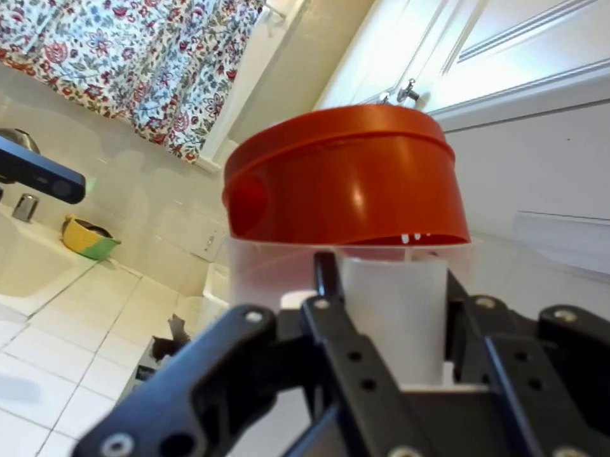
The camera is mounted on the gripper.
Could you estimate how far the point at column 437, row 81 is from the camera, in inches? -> approx. 20.5 inches
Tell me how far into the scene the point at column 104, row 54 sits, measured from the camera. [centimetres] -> approx. 118.6 centimetres
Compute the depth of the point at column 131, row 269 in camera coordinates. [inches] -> approx. 52.3 inches
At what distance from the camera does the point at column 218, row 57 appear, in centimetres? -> approx. 125.5 centimetres
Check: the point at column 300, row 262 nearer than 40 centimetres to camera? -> yes
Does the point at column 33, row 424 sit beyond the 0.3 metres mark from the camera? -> yes
